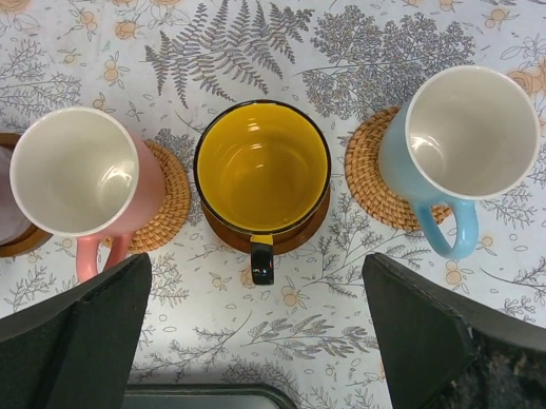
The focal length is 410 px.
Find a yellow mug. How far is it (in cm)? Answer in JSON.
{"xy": [262, 154], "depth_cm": 34.8}
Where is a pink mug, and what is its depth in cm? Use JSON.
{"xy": [88, 181], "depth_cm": 33.4}
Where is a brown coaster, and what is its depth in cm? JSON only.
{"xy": [383, 205], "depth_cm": 34.8}
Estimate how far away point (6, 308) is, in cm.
35.7
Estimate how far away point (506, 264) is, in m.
0.346
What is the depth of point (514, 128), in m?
0.258
